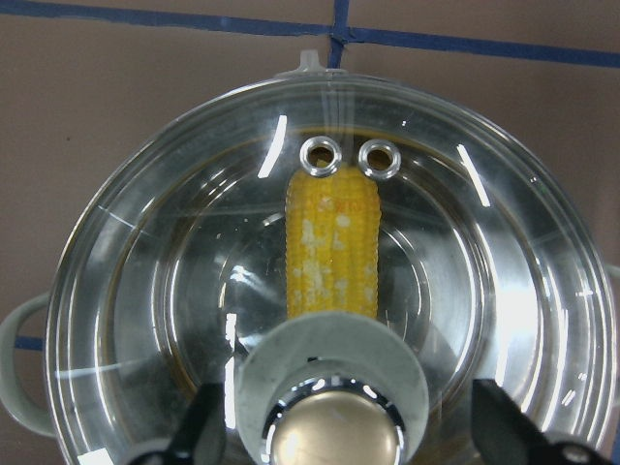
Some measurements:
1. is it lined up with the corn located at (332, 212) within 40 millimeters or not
No
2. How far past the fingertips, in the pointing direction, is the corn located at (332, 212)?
Depth-wise, along the approach, the corn located at (332, 212) lies in front of the fingers by 70 millimeters.
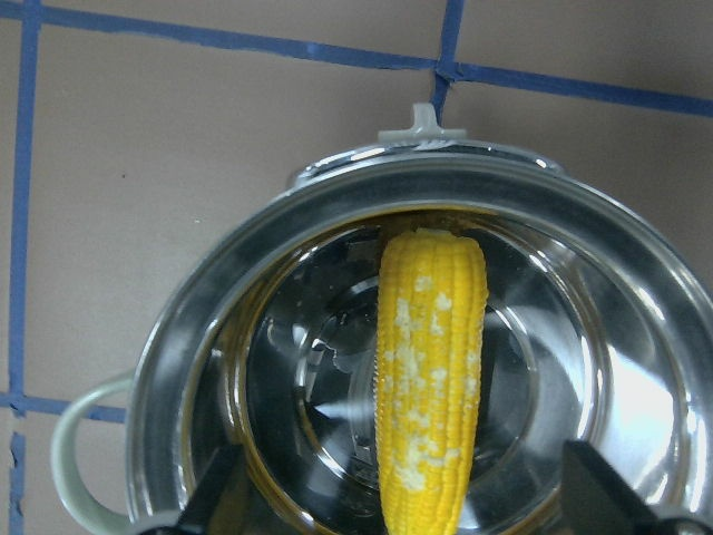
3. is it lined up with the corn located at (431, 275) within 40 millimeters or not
No
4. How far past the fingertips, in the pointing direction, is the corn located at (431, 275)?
Depth-wise, along the approach, the corn located at (431, 275) lies in front of the fingers by 68 millimeters.
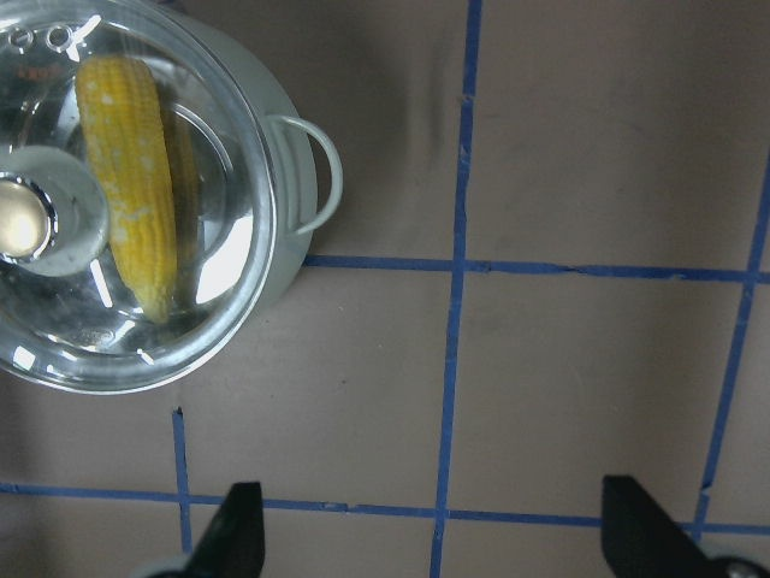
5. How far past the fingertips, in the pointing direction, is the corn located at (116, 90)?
Depth-wise, along the approach, the corn located at (116, 90) lies in front of the fingers by 205 millimeters.
